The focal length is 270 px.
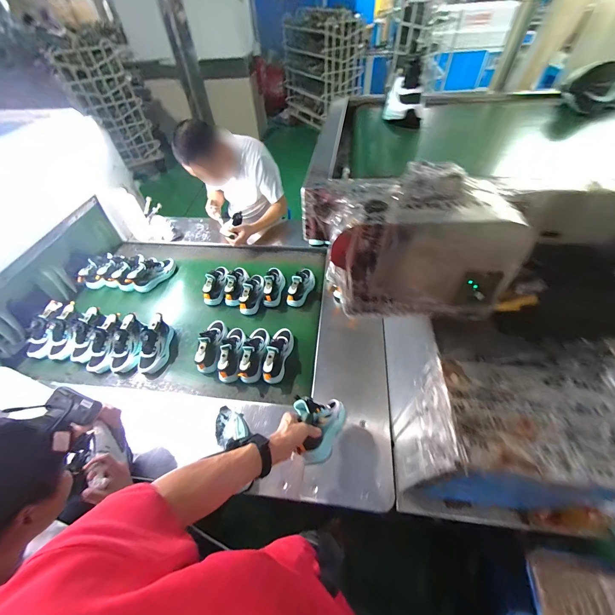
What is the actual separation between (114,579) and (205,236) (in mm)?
1452

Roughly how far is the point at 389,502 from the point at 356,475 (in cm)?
9.9

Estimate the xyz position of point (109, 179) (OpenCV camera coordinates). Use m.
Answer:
(-0.966, -0.627, 1.316)

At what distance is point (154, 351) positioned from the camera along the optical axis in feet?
3.175

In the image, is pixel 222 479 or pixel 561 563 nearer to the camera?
pixel 222 479

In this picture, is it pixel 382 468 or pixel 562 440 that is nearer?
pixel 562 440

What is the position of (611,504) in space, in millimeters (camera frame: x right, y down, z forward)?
(579, 375, 513)

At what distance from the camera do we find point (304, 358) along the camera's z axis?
1007 millimetres

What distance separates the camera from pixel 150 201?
4.772 ft

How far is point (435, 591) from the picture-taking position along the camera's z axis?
1103mm

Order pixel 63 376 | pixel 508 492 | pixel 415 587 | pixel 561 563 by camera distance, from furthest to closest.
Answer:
pixel 415 587 > pixel 63 376 > pixel 561 563 > pixel 508 492

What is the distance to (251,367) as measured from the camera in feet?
2.969

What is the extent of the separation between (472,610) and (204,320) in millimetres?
1509

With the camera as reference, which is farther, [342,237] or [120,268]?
[120,268]

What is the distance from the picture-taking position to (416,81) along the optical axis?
59.1 centimetres

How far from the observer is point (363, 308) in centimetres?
51.7

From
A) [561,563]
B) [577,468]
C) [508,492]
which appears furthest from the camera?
[561,563]

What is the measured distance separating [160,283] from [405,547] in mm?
1677

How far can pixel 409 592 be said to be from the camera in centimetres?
115.5

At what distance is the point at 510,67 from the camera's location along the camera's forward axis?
0.803 metres

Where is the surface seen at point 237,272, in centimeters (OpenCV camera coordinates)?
(-31.0, -15.3, 118.5)

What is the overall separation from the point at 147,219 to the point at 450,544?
6.945 ft

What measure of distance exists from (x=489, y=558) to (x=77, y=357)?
1.769 m
